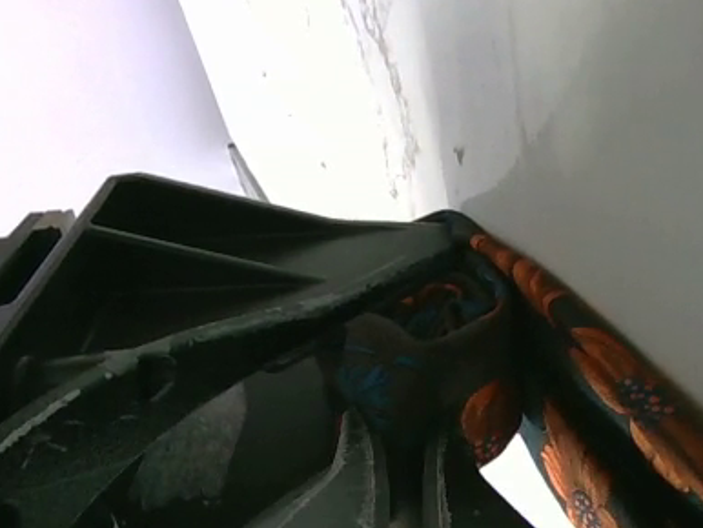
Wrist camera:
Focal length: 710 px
Please give distance of pixel <219, 527> from pixel <68, 501>. Give it in centimetres. Leave out the unit.
4.8
Can you tell how far pixel <319, 303> is from the camera? Give it in centimetres. Leave out the unit.
14.3
Depth estimate for pixel <261, 266>, please. Give it in centimetres. Leave out the unit.
15.5
